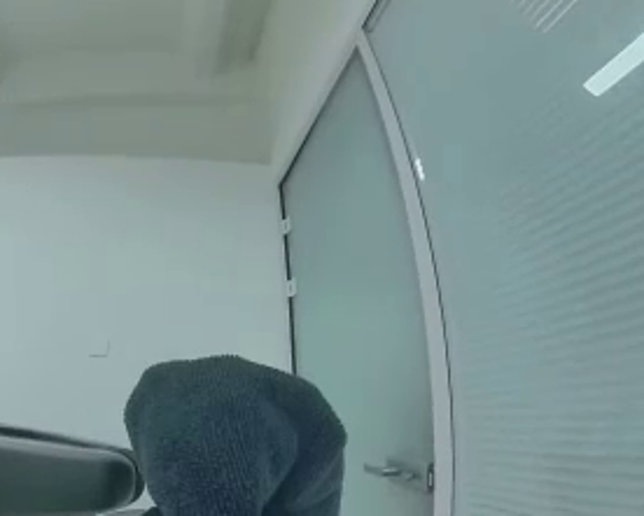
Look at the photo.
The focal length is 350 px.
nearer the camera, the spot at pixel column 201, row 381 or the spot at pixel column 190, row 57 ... the spot at pixel column 201, row 381
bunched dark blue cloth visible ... yes
